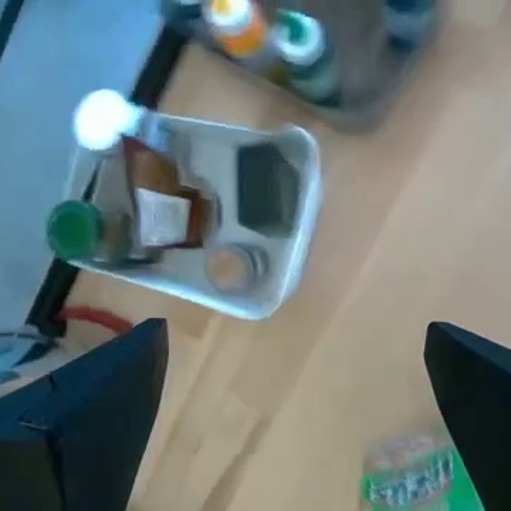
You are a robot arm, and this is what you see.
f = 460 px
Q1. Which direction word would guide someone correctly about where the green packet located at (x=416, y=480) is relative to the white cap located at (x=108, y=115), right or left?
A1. right

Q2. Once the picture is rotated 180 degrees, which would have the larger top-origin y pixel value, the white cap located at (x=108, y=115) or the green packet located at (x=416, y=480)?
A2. the white cap

